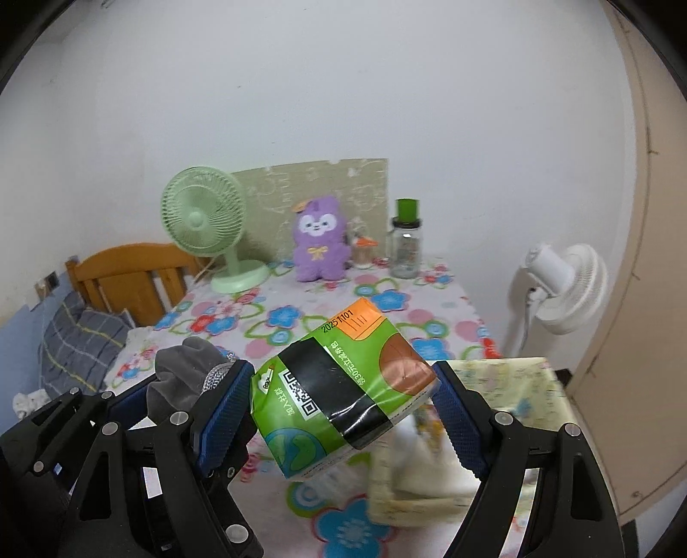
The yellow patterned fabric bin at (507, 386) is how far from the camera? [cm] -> 25.1 centimeters or so.
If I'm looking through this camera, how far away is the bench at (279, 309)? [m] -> 0.547 meters, roughly.
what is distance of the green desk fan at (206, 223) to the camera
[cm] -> I'd say 49.6 centimeters.
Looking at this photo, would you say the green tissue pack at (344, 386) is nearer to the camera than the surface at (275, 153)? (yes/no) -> yes
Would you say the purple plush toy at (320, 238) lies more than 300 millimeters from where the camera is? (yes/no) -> yes
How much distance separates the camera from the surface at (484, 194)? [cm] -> The surface at (484, 194) sits about 63.4 centimeters away.
